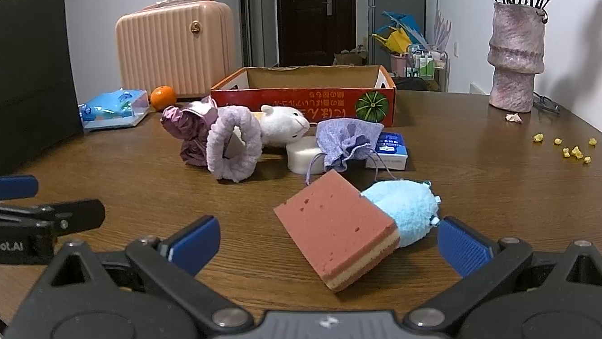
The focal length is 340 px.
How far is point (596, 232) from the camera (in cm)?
27.5
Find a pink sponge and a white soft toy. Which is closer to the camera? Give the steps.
Pink sponge: at (343, 234), depth ≈ 24.9 cm
White soft toy: at (283, 124), depth ≈ 40.6 cm
Compare the depths: 24.9 < 40.6
Closer: pink sponge
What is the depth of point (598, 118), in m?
0.58
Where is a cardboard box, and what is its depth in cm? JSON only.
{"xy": [323, 92], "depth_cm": 55.4}
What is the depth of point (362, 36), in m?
4.78
